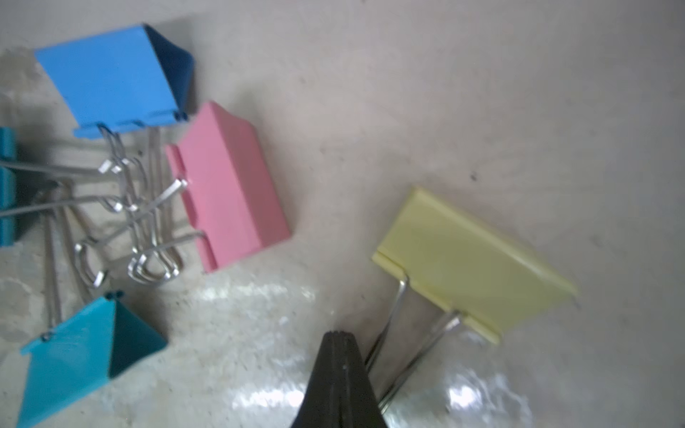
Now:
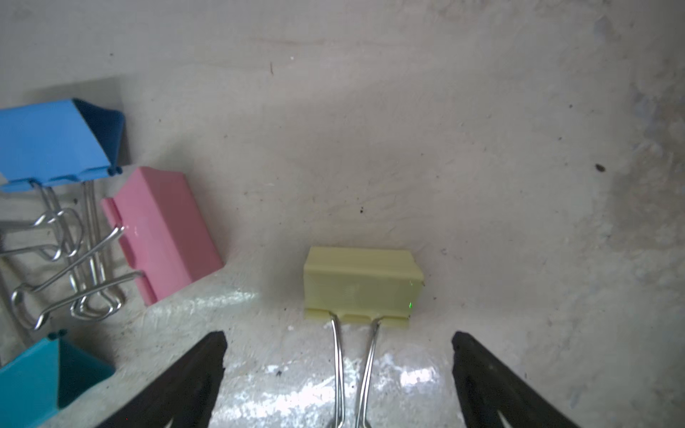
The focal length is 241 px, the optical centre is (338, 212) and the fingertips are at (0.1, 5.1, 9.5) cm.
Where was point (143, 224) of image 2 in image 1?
[208, 176]
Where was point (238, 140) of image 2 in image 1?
[318, 86]
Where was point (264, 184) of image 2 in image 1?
[345, 139]
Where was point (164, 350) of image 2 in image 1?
[219, 329]
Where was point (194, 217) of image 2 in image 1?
[263, 173]
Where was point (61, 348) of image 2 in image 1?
[117, 311]
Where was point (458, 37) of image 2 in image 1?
out of view
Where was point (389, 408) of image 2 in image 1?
out of view
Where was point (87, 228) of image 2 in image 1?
[150, 183]
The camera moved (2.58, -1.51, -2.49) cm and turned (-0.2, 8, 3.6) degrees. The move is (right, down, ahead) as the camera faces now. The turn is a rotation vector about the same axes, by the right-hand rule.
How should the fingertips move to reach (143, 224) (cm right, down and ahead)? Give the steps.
Same point in image 1: (208, 176)
Lens distortion: small
With the camera's turn undone = (208, 176) rotated by (0.2, -8, -3.6) degrees = (158, 182)
Shift in y = 182 - 224 = -42 px
Pixels from centre = 182 - 212 = -30 px
Depth = (focal length * move down - pixels from centre * move ahead) / shift = (241 * (-1.51) - (-30) * (-2.49)) / (-42) = (-363.91 - 74.7) / (-42) = -438.61 / (-42) = 10.4 cm
Right of the camera = (x - centre x) * depth / focal length = (143 - 338) * 10.4 / 241 = -8.4 cm
Down from the camera = (y - centre y) * depth / focal length = (224 - 212) * 10.4 / 241 = 0.5 cm
Offset = (right, down, depth) - fingertips = (-8.4, 0.5, 10.4) - (0.1, 5.1, 9.5) = (-8.5, -4.6, 0.9) cm
Between the fingers? no
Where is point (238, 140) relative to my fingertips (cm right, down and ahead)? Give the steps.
Same point in image 1: (318, 86)
Lens distortion: small
With the camera's turn undone = (318, 86) rotated by (0.2, -8, -3.6) degrees = (275, 84)
Shift in y = 84 - 140 = -56 px
Pixels from centre = 84 - 212 = -128 px
Depth = (focal length * move down - pixels from centre * move ahead) / shift = (241 * (-1.51) - (-128) * (-2.49)) / (-56) = (-363.91 - 318.72) / (-56) = -682.63 / (-56) = 12.2 cm
Right of the camera ~ -5.0 cm
Down from the camera ~ -3.4 cm
Offset = (right, down, depth) - fingertips = (-5.0, -3.4, 12.2) - (0.1, 5.1, 9.5) = (-5.1, -8.5, 2.7) cm
Between the fingers? no
